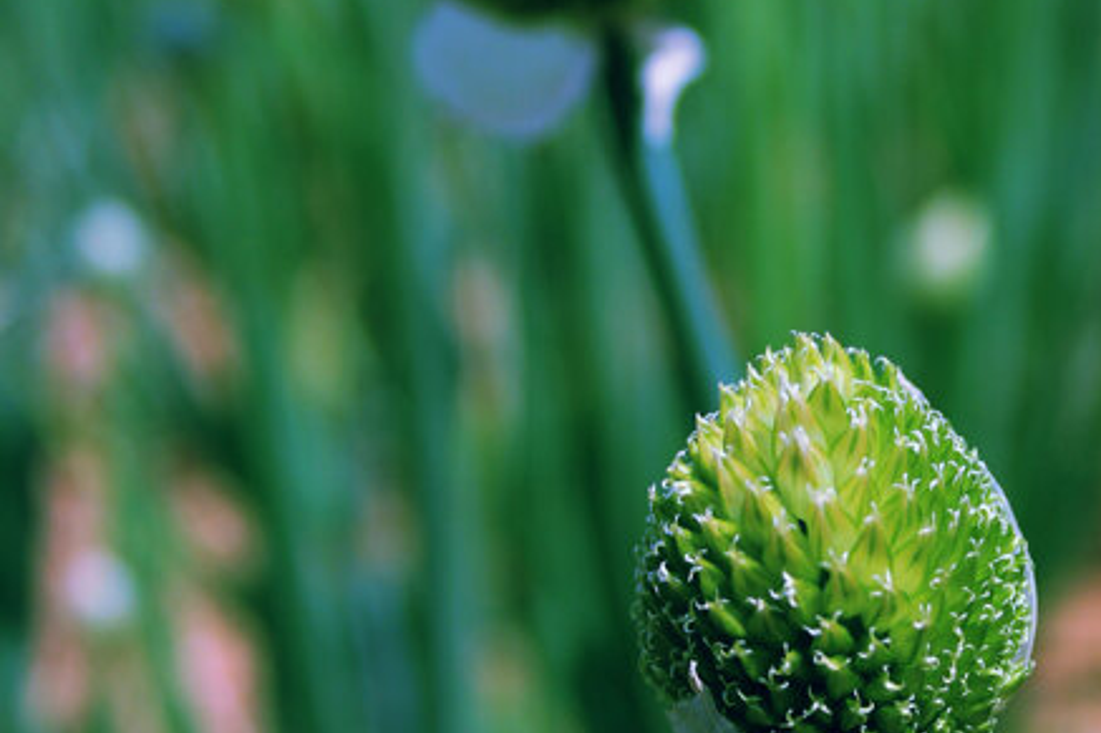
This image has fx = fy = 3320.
Work out how far the flower bud husk at pixel x=830, y=588 is from the slender stem at pixel x=666, y=232. In cm, please. Just the number.

8.2

In terms of depth, which comes first from the camera: the slender stem at pixel x=666, y=232 or the flower bud husk at pixel x=830, y=588?

flower bud husk

